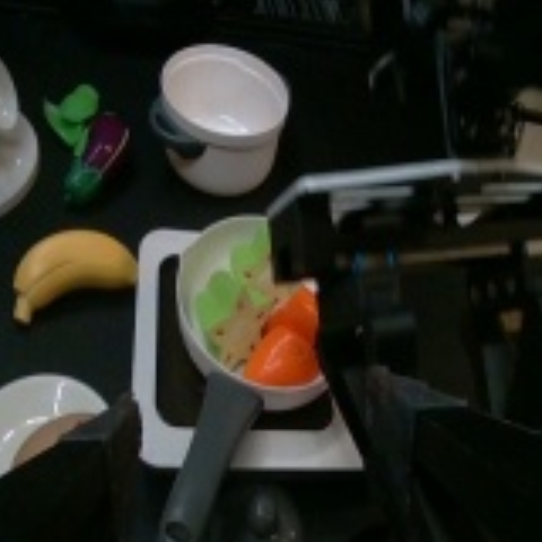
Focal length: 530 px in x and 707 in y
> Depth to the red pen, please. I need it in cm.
I don't see the red pen anywhere in the frame.
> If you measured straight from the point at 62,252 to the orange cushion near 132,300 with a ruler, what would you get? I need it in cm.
The camera can't see the orange cushion from here.
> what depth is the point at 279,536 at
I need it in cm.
The camera is 31.7 cm from the point at 279,536.
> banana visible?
Yes
